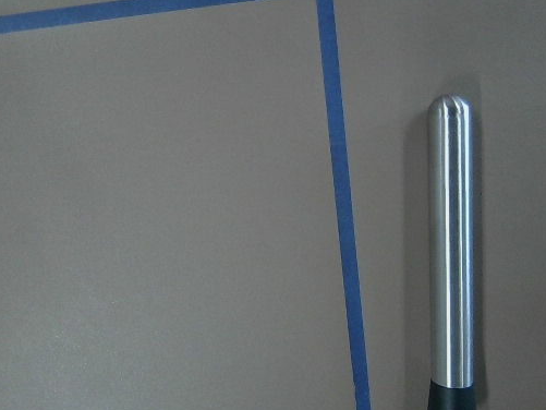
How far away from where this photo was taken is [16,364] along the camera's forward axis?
335 mm

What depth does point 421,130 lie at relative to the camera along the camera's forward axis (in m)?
0.305

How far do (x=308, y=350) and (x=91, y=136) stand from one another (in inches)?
7.57

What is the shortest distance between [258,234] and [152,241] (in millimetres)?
68

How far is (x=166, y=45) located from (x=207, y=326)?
177 mm

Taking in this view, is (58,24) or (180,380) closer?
(58,24)

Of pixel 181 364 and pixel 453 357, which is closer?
pixel 453 357

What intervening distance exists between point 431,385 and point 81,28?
305 millimetres

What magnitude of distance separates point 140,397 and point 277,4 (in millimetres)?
264

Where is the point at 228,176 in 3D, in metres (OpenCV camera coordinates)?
(-0.028, -0.018, 0.312)

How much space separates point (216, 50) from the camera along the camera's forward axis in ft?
0.989

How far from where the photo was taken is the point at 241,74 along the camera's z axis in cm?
30.3

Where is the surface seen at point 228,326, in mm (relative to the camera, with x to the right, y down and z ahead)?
(-29, 79, 327)

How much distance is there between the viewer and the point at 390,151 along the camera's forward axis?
307mm

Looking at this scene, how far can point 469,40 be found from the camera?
0.972 feet

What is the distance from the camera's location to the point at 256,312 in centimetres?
32.5

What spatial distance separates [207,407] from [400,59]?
0.252 metres

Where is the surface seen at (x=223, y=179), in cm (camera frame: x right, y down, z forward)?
(-3.0, -1.6, 31.3)

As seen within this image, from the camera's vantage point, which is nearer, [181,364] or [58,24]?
[58,24]

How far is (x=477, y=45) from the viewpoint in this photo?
29.6cm

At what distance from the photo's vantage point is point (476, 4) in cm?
29.3
